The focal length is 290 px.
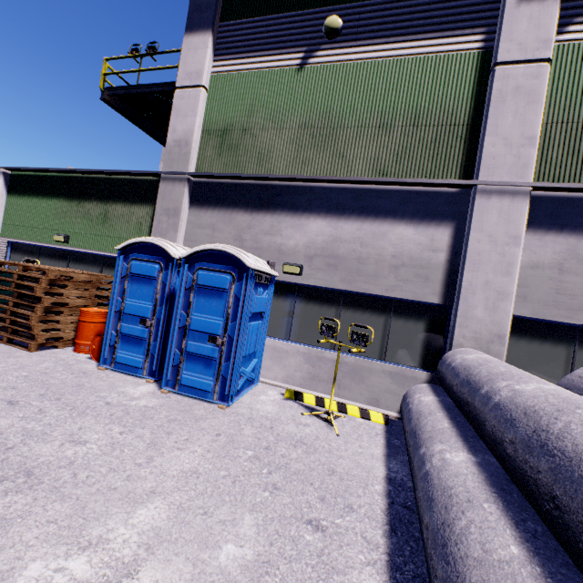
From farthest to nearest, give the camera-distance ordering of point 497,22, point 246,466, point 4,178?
point 4,178 > point 497,22 > point 246,466

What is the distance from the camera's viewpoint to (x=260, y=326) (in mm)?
6492

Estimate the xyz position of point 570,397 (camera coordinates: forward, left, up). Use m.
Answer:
(2.57, -2.47, -0.94)

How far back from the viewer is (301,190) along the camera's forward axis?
7.30 meters

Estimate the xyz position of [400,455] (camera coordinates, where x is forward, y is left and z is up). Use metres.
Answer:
(4.63, -1.73, -2.61)

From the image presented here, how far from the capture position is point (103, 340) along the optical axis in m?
6.73

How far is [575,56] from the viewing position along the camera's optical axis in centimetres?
576

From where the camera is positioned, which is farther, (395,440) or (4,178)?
(4,178)

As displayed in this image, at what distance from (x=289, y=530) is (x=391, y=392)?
4.23 metres

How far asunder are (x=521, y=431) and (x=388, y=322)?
13.8ft

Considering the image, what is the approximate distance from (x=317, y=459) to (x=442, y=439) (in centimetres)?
172

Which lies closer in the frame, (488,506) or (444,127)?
(488,506)

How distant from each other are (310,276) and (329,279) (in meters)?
0.48

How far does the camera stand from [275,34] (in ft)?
25.5

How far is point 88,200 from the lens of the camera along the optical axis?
9469 millimetres

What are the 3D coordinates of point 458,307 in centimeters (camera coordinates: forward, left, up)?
(594, -341, -32)

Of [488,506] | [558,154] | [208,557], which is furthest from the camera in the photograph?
[558,154]

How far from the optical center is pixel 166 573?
7.34 ft

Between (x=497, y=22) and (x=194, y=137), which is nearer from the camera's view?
(x=497, y=22)

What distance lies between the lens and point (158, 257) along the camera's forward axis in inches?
243

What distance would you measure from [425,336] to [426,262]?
1616mm

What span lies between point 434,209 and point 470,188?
0.80 m

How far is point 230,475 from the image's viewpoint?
11.5ft
